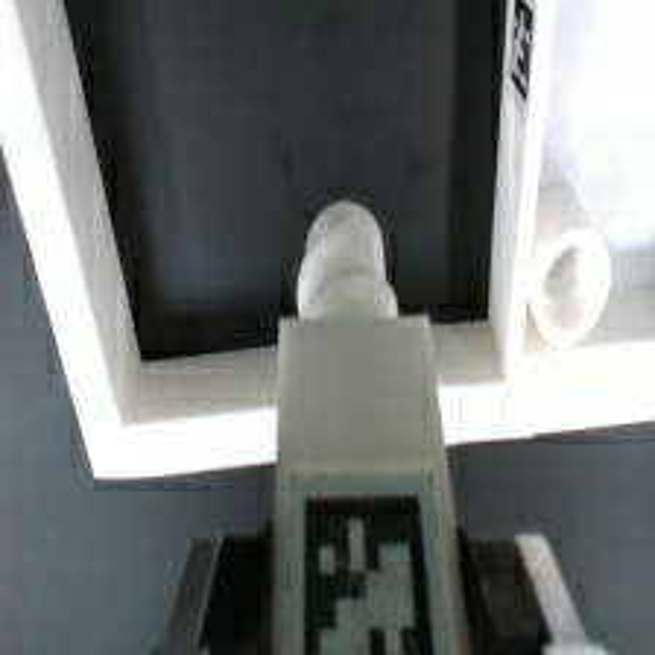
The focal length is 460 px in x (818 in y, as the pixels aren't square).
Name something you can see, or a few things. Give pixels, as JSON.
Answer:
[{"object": "leg", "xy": [361, 396]}]

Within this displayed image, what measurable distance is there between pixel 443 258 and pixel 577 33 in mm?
79

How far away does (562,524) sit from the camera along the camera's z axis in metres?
0.288

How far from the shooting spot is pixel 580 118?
208 mm

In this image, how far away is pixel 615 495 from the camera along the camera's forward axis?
28.0 cm

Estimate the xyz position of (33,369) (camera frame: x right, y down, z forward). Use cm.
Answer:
(-16.3, 1.5, 25.4)

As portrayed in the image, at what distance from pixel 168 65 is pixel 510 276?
6.29 inches

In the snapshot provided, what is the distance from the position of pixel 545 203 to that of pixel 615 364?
2.18 inches

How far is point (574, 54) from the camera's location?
0.654 ft

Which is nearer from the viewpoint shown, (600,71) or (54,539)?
(600,71)

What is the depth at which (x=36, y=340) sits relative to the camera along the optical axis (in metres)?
0.248

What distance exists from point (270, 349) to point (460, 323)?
0.101 m

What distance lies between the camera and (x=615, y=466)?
273 mm

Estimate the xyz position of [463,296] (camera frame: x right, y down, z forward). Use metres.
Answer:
(0.068, -0.007, 0.238)

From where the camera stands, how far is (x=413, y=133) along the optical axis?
8.33 inches

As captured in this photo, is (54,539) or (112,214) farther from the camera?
(54,539)

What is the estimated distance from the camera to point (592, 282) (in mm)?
208

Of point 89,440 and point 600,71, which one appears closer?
point 600,71
